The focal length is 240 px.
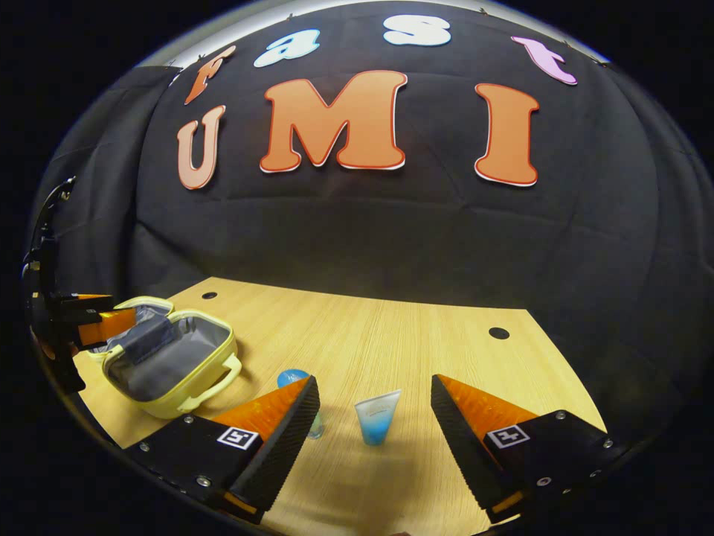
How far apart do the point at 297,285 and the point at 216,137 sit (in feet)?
1.847

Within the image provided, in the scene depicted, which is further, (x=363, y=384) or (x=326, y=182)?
(x=326, y=182)

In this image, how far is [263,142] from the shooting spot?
485mm

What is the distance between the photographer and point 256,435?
0.218 feet

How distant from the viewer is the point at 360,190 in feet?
1.625

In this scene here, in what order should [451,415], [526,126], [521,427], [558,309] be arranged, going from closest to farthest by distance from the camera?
1. [521,427]
2. [451,415]
3. [526,126]
4. [558,309]

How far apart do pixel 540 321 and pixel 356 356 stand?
55.9cm

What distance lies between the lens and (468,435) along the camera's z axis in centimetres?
6.8

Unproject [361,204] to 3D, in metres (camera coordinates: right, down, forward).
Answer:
(0.008, -0.159, 0.510)

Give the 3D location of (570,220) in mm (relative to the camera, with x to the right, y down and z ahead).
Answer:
(515, -138, 398)

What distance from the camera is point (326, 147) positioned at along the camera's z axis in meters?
0.462

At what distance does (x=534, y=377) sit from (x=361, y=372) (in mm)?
326

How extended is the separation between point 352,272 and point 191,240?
22.12 inches

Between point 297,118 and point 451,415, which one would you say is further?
point 297,118

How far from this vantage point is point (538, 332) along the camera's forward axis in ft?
1.448

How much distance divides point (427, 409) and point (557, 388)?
0.864 ft

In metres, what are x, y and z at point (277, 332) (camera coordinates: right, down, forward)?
(-0.172, 0.154, 0.474)

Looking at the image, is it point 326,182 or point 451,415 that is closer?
point 451,415

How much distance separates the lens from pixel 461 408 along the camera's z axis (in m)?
0.092

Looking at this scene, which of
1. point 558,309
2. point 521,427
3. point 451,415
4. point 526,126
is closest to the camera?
point 521,427

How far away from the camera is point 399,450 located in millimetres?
213

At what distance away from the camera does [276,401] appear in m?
0.106

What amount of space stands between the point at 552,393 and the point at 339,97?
0.801m
